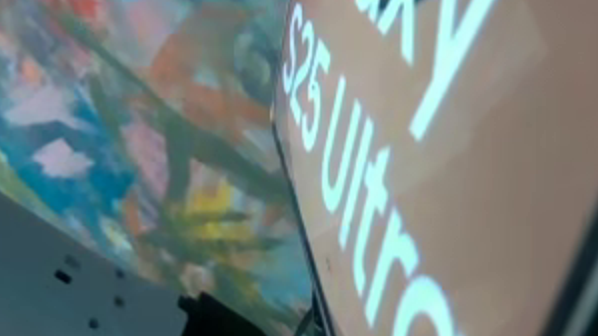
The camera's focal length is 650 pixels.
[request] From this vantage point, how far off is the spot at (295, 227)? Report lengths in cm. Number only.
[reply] 118.1
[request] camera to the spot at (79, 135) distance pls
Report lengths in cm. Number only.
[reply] 122.1
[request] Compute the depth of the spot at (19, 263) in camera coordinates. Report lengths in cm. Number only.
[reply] 30.1
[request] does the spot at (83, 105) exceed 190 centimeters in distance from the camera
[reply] no
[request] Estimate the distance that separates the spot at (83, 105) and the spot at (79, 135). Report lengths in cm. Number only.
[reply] 8.6
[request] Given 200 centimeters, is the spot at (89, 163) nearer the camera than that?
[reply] yes
